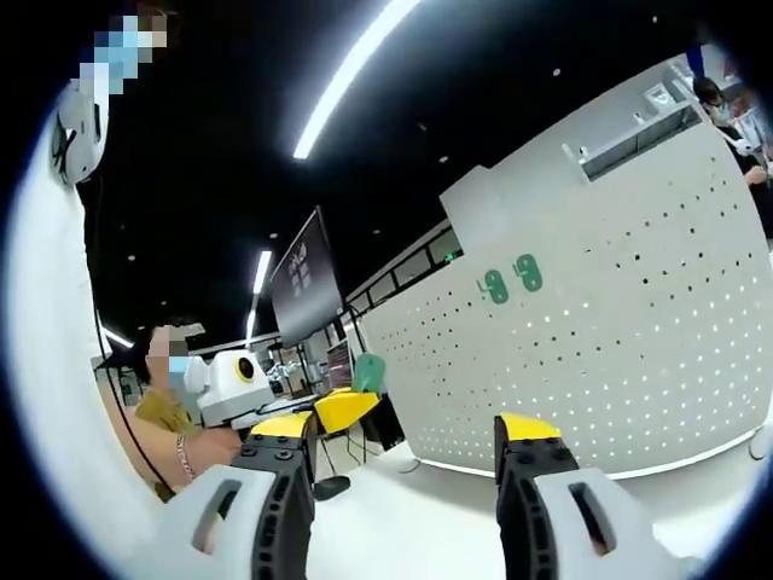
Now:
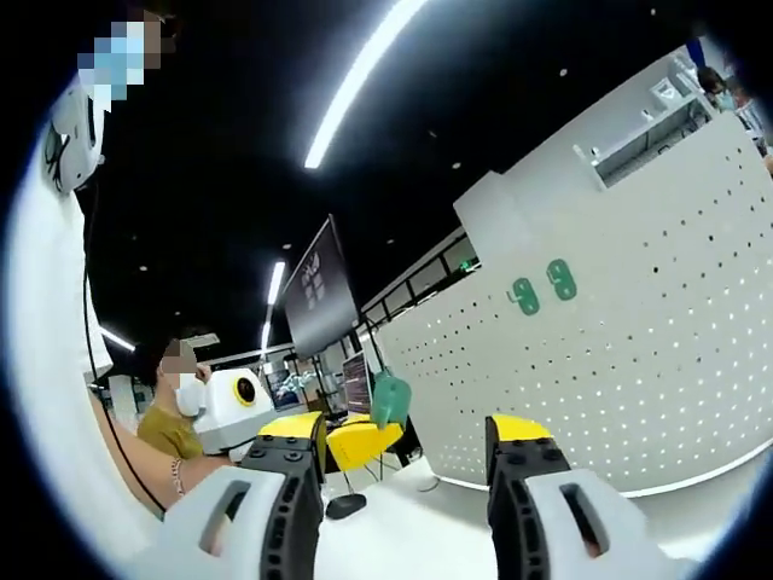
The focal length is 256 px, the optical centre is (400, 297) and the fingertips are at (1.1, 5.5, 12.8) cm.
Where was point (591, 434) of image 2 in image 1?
[559, 416]
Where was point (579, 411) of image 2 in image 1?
[546, 394]
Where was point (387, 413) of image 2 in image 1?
[364, 383]
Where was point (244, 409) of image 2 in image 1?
[244, 384]
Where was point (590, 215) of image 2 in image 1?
[557, 215]
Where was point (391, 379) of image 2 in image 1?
[369, 355]
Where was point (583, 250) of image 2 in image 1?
[550, 246]
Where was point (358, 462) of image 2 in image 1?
[339, 426]
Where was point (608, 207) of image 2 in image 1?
[578, 204]
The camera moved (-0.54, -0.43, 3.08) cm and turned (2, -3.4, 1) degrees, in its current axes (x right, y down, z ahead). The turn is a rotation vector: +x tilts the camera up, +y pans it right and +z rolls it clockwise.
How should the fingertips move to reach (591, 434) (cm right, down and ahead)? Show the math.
Match in image 1: (559, 416)
Lens distortion: too large to triangulate
Depth by eye ≈ 21.1 cm
Right of the camera ≈ 23.0 cm
Down from the camera ≈ 16.6 cm
Offset = (right, down, depth) − fingertips = (23.0, 16.6, 21.1) − (1.1, 5.5, 12.8) = (21.9, 11.1, 8.3) cm
Between the fingers? no
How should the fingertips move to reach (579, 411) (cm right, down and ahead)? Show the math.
Match in image 1: (546, 394)
Lens distortion: too large to triangulate
Depth by eye ≈ 22.7 cm
Right of the camera ≈ 21.2 cm
Down from the camera ≈ 13.6 cm
Offset = (right, down, depth) − fingertips = (21.2, 13.6, 22.7) − (1.1, 5.5, 12.8) = (20.1, 8.1, 9.9) cm
Between the fingers? no
